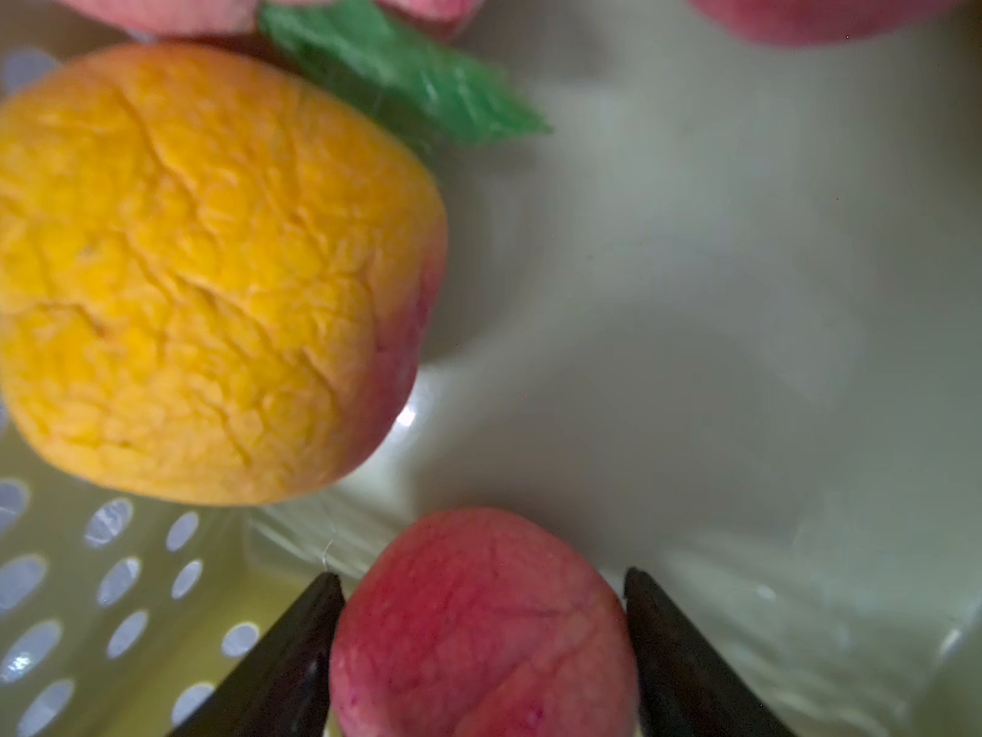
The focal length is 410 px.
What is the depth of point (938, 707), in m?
0.095
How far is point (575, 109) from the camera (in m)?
0.073
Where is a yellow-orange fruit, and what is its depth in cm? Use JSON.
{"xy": [194, 274], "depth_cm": 5.1}
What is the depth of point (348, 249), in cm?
5.4
